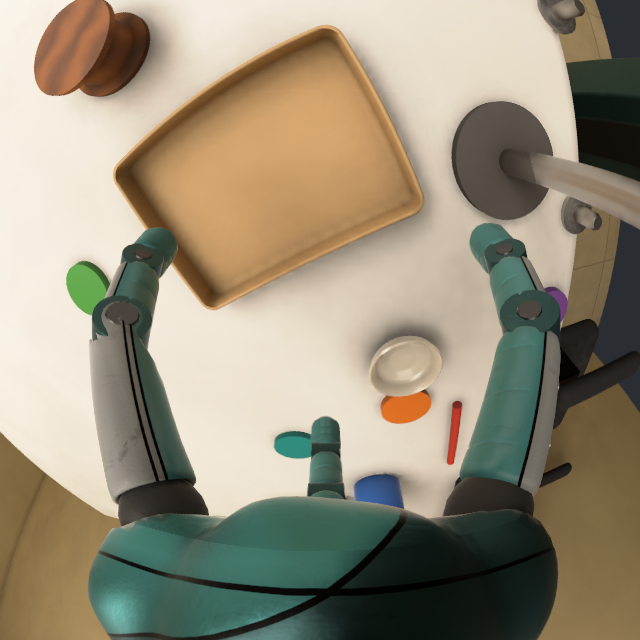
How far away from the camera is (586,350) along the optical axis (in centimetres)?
55.2

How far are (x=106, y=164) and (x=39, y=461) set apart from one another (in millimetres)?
995

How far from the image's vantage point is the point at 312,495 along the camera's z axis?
12.4 centimetres

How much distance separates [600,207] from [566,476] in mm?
1167

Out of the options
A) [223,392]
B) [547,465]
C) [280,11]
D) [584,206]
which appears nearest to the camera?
[280,11]

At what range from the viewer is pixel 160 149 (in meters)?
0.160

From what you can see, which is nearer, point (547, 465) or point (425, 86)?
point (425, 86)

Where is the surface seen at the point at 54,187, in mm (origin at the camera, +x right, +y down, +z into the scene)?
(-233, -116, 165)

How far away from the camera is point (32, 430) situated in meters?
0.421

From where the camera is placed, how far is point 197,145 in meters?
0.161

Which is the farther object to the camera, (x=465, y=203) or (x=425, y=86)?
(x=465, y=203)

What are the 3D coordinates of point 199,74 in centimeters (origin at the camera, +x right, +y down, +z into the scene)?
(-7.9, -16.1, 13.4)

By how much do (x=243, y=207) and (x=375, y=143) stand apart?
9.8cm

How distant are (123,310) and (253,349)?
0.195m

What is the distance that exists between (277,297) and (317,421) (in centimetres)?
10.2

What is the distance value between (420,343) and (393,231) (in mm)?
92

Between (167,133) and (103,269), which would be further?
(103,269)

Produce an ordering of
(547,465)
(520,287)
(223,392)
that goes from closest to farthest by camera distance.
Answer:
(520,287) → (223,392) → (547,465)

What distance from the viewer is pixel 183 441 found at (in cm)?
36.0

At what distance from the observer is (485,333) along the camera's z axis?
252 millimetres

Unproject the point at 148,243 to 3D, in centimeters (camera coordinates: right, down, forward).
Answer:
(-6.7, -3.0, 9.8)

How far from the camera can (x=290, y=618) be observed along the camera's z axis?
1.5 cm

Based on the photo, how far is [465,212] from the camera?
0.622ft
